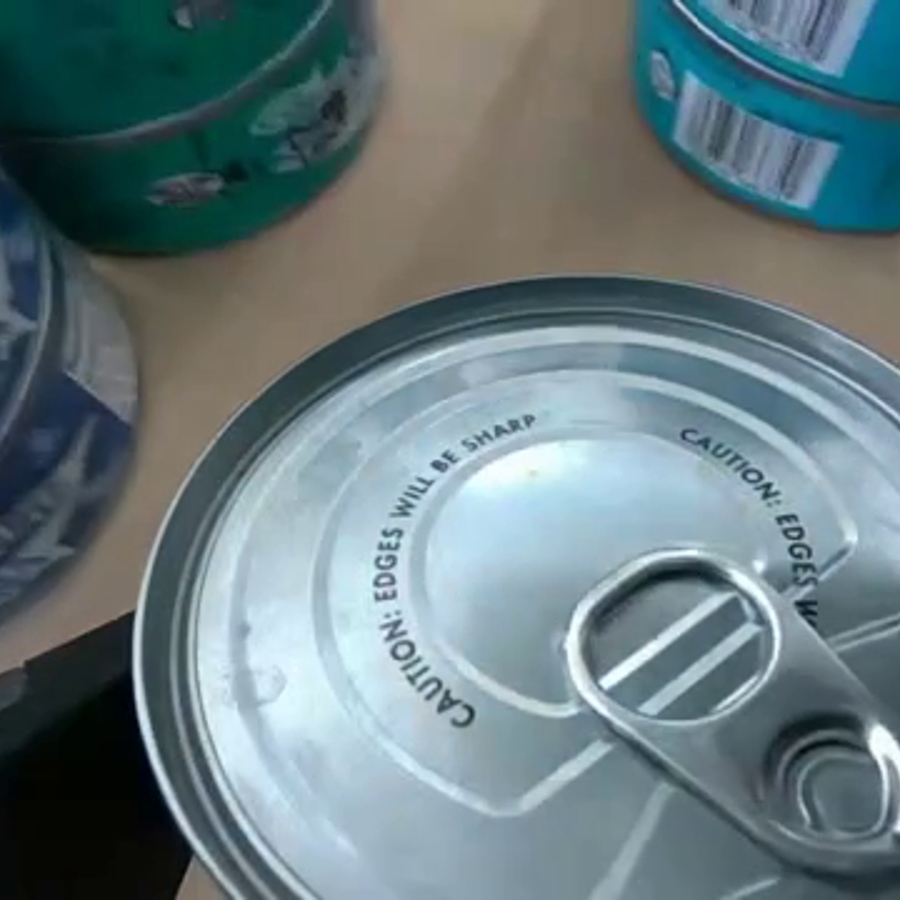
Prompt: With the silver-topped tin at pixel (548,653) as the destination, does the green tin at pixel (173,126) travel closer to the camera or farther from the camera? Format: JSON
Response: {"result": "closer"}

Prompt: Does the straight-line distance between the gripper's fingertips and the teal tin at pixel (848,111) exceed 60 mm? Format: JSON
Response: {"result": true}

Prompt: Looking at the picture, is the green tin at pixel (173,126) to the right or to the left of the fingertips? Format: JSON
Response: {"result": "left"}

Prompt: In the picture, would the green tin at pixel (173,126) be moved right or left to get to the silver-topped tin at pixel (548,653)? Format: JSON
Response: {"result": "right"}

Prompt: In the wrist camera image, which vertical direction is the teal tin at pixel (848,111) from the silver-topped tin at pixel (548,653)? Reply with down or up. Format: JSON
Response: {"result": "up"}

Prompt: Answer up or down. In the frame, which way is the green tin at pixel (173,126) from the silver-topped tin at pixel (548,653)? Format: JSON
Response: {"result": "up"}

